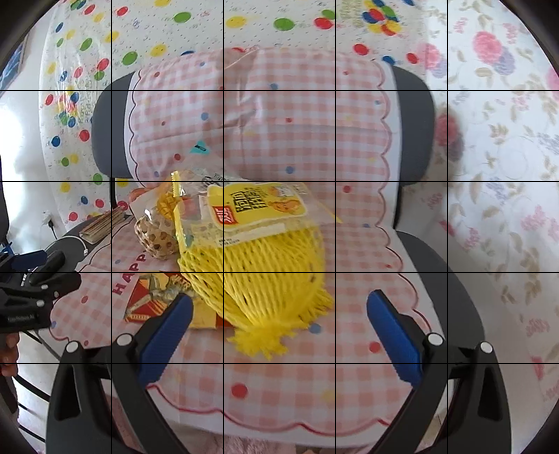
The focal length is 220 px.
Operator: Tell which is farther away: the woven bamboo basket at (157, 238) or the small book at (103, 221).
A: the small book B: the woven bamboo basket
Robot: A: the small book
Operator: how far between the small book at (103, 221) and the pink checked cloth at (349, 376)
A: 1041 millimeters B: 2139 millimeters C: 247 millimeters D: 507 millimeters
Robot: D: 507 millimeters
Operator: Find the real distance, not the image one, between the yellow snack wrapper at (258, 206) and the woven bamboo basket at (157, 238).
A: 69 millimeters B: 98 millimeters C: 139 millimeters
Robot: C: 139 millimeters
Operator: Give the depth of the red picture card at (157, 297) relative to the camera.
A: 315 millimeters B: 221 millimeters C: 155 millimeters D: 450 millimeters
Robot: B: 221 millimeters
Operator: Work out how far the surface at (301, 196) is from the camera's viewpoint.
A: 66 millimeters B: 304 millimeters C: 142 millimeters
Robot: B: 304 millimeters
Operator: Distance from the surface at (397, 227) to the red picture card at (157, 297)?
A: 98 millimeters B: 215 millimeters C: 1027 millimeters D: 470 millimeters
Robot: D: 470 millimeters
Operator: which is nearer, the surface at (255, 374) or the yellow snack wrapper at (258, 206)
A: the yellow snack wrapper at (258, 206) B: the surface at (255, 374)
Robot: B: the surface at (255, 374)
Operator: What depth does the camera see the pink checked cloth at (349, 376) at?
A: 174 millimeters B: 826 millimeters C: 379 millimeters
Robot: A: 174 millimeters
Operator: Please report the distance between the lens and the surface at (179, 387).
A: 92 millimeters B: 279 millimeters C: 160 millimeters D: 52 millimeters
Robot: C: 160 millimeters
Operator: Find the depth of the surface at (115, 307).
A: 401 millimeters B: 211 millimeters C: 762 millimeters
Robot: B: 211 millimeters
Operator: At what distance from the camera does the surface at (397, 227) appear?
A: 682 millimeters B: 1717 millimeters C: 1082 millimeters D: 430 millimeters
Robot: D: 430 millimeters
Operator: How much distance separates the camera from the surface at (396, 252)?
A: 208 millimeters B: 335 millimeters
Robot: B: 335 millimeters
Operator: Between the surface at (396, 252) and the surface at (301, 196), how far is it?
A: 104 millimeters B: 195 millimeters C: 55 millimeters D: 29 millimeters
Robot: B: 195 millimeters
